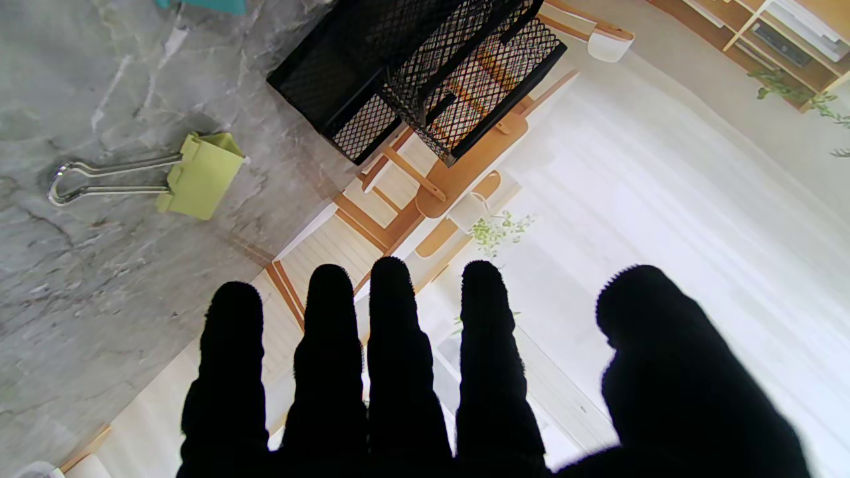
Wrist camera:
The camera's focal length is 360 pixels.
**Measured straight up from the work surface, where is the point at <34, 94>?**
0.0 centimetres

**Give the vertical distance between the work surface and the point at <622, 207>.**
26.4 centimetres

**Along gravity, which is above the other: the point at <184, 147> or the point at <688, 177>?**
The point at <688, 177>

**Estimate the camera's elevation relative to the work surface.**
11.7 centimetres

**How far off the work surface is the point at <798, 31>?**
26.4 centimetres

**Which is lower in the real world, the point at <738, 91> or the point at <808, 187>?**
The point at <738, 91>

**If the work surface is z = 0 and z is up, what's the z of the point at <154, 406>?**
2.9 centimetres

